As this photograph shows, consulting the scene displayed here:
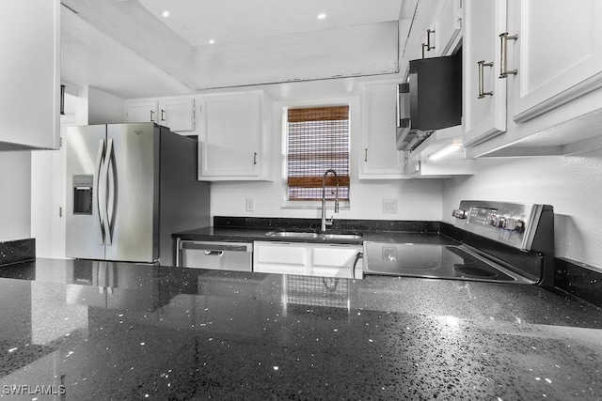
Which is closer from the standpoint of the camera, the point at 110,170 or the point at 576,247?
the point at 576,247

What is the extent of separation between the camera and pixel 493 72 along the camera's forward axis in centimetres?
92

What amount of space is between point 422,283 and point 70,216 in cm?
278

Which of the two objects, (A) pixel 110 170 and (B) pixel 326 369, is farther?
(A) pixel 110 170

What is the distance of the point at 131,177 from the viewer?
2.47 meters

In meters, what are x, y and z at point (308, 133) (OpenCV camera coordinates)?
(0.08, -0.69, 3.20)

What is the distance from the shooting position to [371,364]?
1.31 ft

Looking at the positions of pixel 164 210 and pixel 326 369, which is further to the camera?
pixel 164 210

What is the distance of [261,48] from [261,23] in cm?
34

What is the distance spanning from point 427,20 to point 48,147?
1864mm

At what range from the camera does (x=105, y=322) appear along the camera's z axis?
534 mm

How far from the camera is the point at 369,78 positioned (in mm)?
2635

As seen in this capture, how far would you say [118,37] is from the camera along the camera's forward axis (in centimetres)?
204

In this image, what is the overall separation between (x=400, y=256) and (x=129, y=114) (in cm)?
295

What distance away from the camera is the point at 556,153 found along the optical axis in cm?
108

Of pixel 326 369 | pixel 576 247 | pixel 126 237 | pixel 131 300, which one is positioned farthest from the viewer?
pixel 126 237

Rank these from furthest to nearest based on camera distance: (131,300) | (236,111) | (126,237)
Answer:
(236,111) → (126,237) → (131,300)

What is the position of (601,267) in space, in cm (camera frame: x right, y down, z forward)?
(88, 20, 91)

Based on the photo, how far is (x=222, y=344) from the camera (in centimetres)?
45

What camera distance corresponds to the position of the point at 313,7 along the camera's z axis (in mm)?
2365

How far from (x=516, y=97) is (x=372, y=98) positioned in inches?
78.1

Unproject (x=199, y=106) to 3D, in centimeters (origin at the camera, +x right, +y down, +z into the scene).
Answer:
(-98, -91, 300)

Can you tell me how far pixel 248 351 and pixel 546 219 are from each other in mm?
1166
